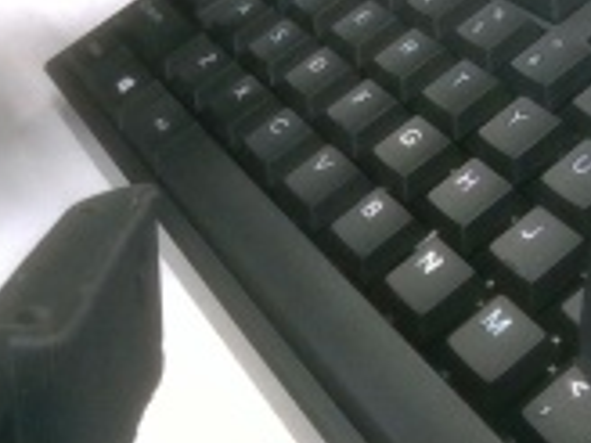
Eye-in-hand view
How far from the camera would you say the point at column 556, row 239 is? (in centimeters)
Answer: ~15.0 centimeters
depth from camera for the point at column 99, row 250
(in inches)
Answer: ~3.1 inches
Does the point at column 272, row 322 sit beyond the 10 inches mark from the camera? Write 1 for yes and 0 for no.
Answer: 0
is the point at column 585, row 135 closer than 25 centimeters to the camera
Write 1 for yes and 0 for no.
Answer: 1
